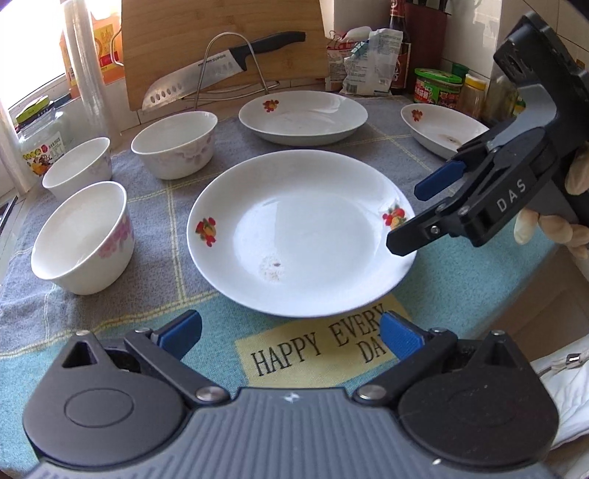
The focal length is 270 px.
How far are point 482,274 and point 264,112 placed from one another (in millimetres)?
369

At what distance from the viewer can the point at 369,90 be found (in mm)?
479

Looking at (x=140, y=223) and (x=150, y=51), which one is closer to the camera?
(x=140, y=223)

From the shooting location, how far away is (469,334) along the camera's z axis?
0.588 feet

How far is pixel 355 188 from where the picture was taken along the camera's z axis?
25.9 cm

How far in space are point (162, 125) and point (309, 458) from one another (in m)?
0.380

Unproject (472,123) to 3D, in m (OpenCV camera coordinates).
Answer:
(0.308, -0.213, 0.370)

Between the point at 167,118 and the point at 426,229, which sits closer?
the point at 426,229

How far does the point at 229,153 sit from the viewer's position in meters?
0.337

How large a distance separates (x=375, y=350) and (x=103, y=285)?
21.8 centimetres

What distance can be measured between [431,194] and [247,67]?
353 millimetres

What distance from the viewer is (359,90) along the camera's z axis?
0.484 m

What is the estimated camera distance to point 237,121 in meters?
0.406

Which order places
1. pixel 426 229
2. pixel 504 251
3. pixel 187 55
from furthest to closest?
pixel 187 55, pixel 504 251, pixel 426 229

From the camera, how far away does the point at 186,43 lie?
0.339m

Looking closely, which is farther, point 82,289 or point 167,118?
point 167,118

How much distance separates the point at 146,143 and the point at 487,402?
0.378 m

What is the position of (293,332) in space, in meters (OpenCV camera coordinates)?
(0.000, 0.059, 0.186)

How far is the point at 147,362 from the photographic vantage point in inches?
2.94

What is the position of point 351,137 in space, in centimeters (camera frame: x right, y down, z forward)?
(8.0, -15.4, 36.5)

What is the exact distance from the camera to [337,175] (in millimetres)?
267

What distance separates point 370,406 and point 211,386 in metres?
0.040

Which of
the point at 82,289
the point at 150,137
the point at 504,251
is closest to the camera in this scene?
the point at 82,289
